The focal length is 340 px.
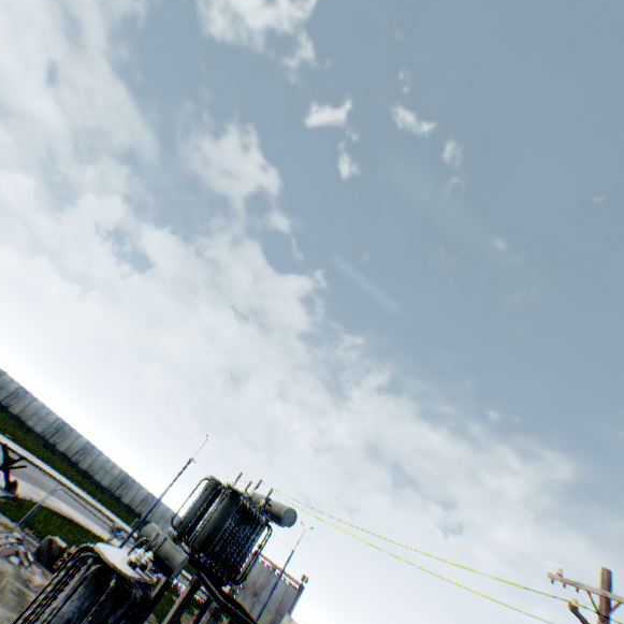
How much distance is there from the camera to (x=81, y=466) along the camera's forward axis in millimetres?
44249

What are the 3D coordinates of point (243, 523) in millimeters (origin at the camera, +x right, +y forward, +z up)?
(-2952, 14432, -8954)

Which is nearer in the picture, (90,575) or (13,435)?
(90,575)

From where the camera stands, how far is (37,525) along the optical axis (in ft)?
55.8

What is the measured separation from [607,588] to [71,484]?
41365 mm

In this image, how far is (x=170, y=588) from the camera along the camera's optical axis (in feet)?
80.4

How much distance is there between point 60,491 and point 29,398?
817 inches

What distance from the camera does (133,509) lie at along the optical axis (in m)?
46.3

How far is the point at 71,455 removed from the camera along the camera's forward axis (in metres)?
44.0

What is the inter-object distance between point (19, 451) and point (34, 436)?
1467cm

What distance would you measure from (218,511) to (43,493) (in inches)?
704

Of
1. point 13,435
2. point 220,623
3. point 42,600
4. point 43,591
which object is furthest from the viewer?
point 13,435

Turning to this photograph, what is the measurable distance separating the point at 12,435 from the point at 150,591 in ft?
115

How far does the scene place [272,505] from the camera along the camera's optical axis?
16758 millimetres

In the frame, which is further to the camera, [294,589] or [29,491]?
[294,589]

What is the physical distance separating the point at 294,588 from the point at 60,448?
33.9m

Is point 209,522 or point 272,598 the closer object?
point 209,522

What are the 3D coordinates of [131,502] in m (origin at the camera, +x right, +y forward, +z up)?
(-24.97, 46.43, -26.19)

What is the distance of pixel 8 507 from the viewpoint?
1647 cm

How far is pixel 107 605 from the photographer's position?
8.71 m

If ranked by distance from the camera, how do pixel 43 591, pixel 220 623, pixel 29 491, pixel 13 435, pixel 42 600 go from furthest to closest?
pixel 13 435
pixel 220 623
pixel 29 491
pixel 43 591
pixel 42 600

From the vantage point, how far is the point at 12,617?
32.4ft

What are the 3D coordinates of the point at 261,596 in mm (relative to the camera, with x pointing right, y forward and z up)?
(-5430, 36004, -29973)
